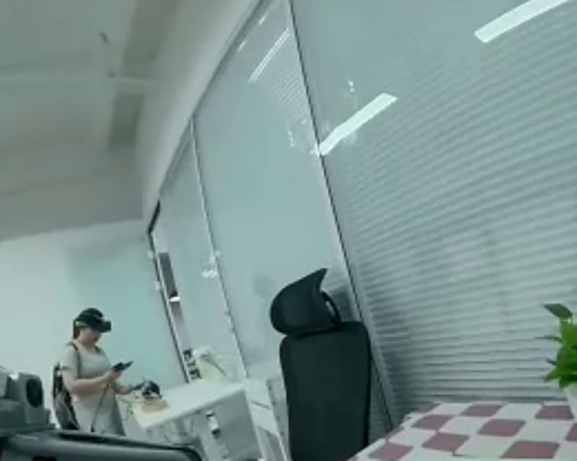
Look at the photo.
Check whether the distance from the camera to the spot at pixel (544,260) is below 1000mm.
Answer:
Yes.
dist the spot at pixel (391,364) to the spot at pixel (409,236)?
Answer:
About 384mm.
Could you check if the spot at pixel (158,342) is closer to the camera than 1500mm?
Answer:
No.
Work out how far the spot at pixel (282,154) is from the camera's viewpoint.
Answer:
About 1302mm.
